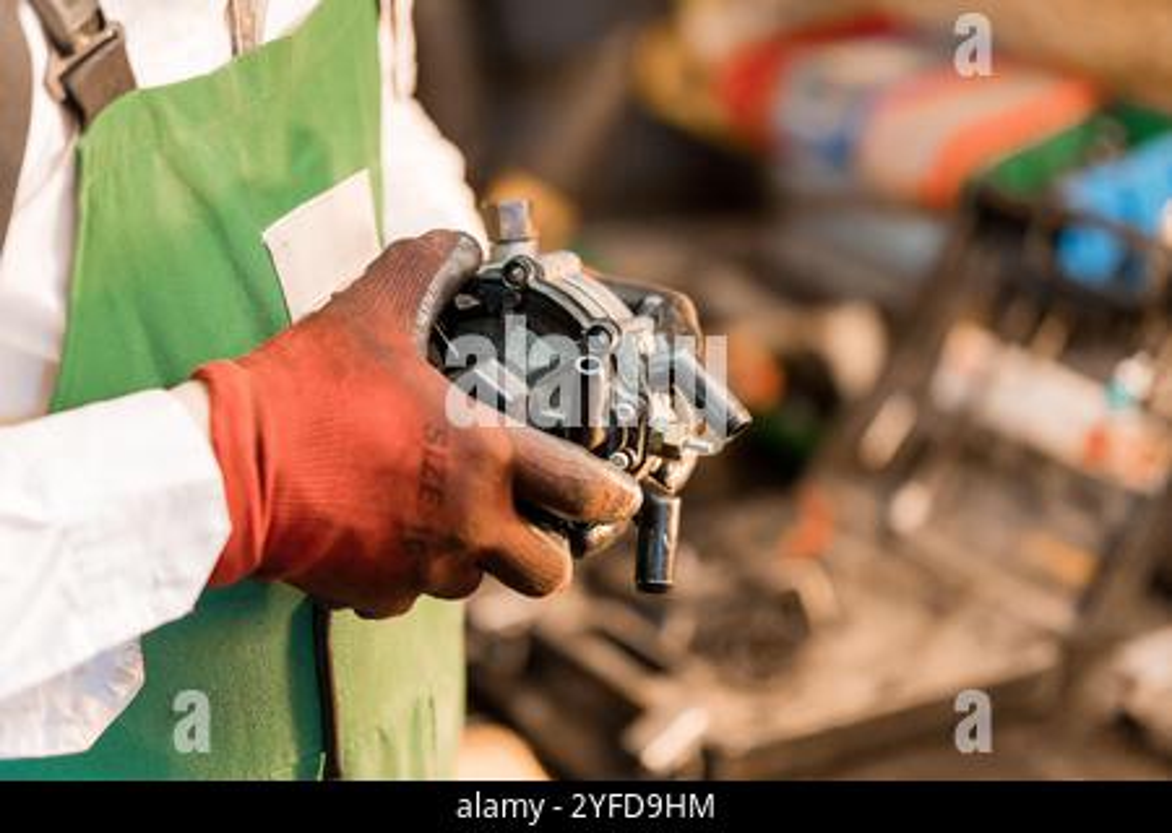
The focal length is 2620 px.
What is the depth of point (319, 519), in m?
1.042
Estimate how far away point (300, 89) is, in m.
1.122
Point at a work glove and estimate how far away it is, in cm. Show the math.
Pixel: (389, 456)
Edge pixels: (212, 363), (566, 545)
Apparent span = sqrt((566 - 212)^2 + (545 - 363)^2) = 398 px
True span ≈ 16.1 cm
Distance from the camera = focal length * true span / apparent span = 2620 * 16.1 / 398 = 106.0 cm
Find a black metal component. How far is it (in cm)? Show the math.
Pixel: (657, 540)
Edge pixels: (655, 592), (660, 493)
Apparent span = sqrt((660 - 655)^2 + (592 - 493)^2) = 99 px
True span ≈ 4.2 cm
Distance from the camera = focal length * true span / apparent span = 2620 * 4.2 / 99 = 111.2 cm
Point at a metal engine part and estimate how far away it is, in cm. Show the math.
Pixel: (587, 378)
Edge pixels: (488, 212), (681, 488)
Apparent span = sqrt((681 - 488)^2 + (488 - 212)^2) = 337 px
True span ≈ 14.2 cm
Distance from the camera = focal length * true span / apparent span = 2620 * 14.2 / 337 = 110.4 cm
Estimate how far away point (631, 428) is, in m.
1.095
